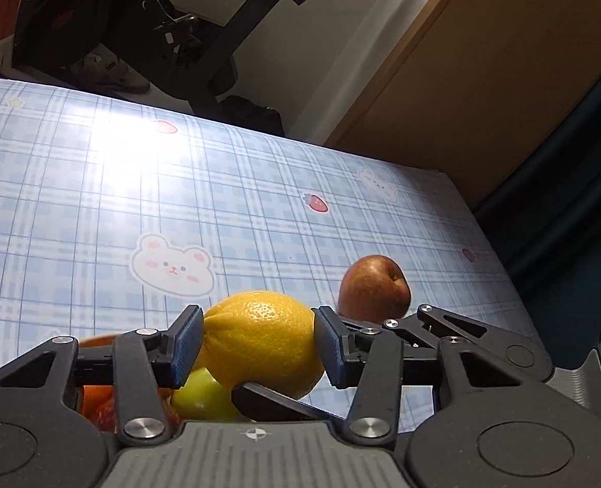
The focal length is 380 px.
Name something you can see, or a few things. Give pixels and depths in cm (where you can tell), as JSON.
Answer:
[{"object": "exercise bike", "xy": [181, 16]}, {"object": "lemon", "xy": [262, 346], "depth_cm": 14.6}, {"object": "blue checked tablecloth", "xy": [60, 210], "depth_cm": 24.8}]

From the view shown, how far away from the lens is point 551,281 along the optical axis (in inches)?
22.97

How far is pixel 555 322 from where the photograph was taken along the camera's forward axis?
1.775ft

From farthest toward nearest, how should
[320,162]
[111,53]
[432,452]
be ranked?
[111,53] → [320,162] → [432,452]

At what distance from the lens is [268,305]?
15.6 centimetres

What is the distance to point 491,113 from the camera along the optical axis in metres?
0.583

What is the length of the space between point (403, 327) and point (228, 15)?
47.23 inches

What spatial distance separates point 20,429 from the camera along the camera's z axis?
0.049 metres

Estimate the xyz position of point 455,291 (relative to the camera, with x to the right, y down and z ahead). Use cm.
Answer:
(19.9, 6.2, 45.8)

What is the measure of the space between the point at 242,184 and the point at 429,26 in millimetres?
396

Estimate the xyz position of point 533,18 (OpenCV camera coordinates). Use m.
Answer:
(0.388, -0.349, 0.450)

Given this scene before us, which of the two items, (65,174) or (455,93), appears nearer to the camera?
(65,174)

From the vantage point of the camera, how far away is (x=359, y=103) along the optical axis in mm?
631

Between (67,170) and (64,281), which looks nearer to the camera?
(64,281)

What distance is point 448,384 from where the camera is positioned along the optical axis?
0.077 metres

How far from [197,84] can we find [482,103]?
0.711 m

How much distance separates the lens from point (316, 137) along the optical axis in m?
0.899

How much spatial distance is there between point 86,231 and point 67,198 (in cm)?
3.6
